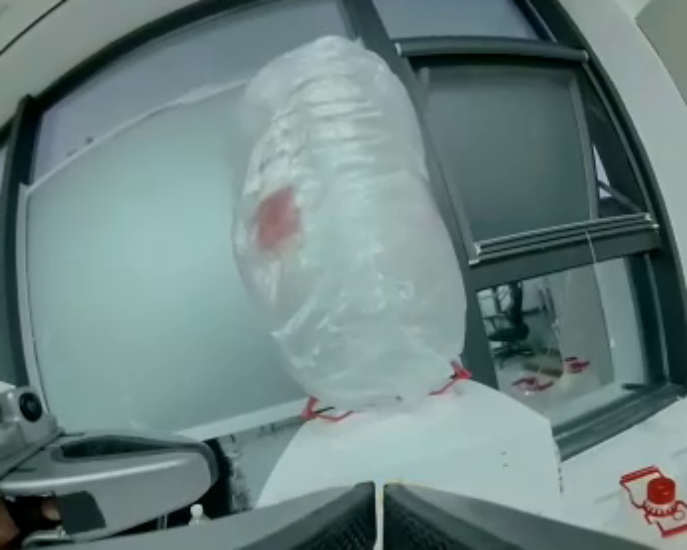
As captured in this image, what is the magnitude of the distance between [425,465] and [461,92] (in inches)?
51.23

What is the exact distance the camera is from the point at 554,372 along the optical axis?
1381 mm

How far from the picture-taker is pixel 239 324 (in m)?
0.956

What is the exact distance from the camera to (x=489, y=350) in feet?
2.576

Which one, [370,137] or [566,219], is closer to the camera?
[370,137]

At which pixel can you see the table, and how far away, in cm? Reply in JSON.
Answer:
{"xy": [412, 429], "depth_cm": 28.6}

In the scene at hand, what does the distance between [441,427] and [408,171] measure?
0.281 metres

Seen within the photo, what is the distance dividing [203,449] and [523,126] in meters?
1.429

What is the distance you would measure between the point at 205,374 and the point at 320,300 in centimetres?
85.2

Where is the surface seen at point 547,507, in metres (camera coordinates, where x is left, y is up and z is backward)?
(-0.212, -0.237, -0.210)

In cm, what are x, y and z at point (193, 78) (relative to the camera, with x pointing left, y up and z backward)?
(63.5, 84.6, -114.9)

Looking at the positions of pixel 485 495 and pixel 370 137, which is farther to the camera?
pixel 370 137

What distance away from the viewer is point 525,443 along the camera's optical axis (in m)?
0.228

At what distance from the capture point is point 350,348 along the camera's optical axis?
0.266m

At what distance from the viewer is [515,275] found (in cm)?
85.0

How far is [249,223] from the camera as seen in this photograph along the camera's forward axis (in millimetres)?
355

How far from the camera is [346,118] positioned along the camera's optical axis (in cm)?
32.0

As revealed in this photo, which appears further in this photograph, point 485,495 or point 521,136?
point 521,136
